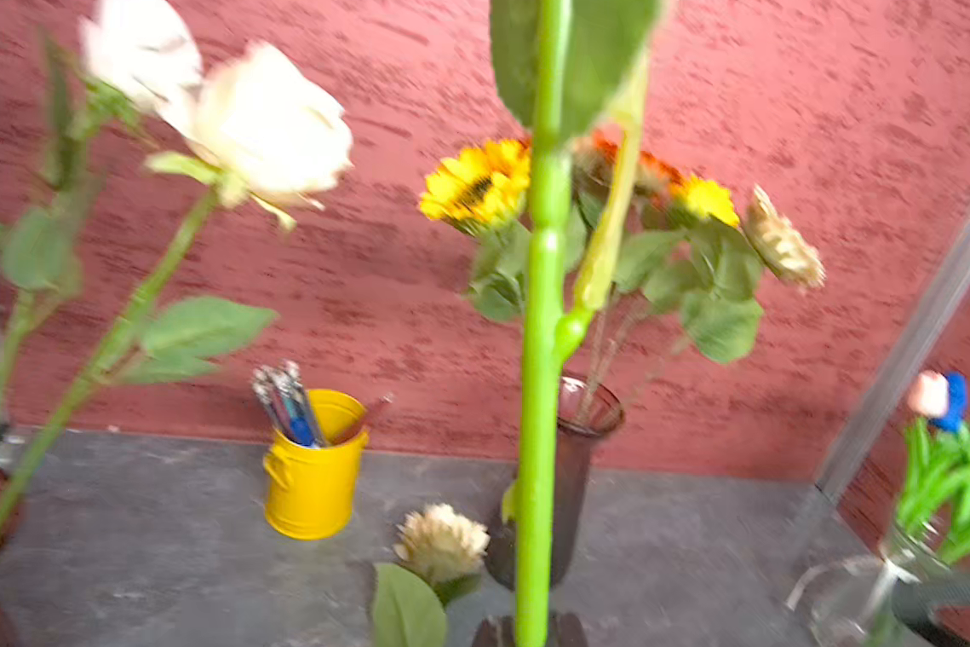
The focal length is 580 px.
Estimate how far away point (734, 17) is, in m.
0.619
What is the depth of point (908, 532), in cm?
62.0
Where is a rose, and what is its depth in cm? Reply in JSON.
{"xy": [266, 124], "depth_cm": 24.9}
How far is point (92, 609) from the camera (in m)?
0.485
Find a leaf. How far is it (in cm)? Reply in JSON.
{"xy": [408, 614], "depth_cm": 52.7}
